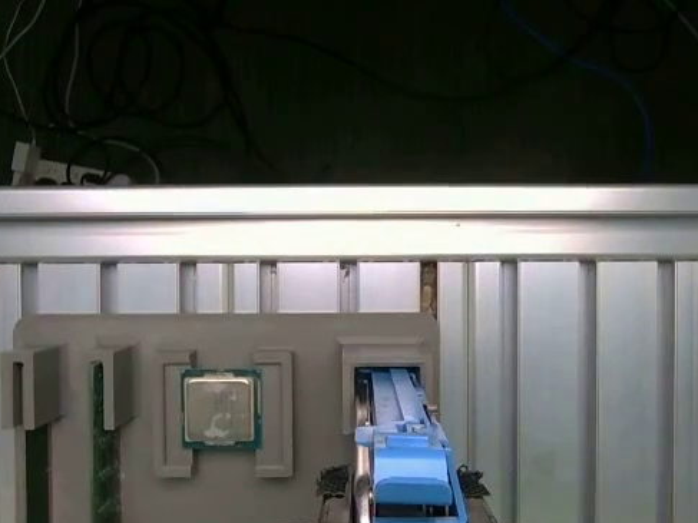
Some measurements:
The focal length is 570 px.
what is distance of the spot at pixel (260, 406) to the camera
26.1 cm
the depth at the spot at pixel (445, 313)?
28.1 cm
Roughly how far is the spot at pixel (338, 53) from the spot at pixel (598, 6) in the actual scene?
51.8 cm
how far away is the spot at pixel (598, 6) from the camera in this shot
110.4 cm
Based on this photo, what's the distance between the spot at pixel (445, 313) and the spot at pixel (9, 59)?
118.0 cm
Camera distance of the spot at pixel (119, 169)?
111.1 cm
Report the depth value at the spot at pixel (338, 53).
110.3 cm
The spot at pixel (119, 169) and the spot at pixel (310, 20): distance?
47.0 cm
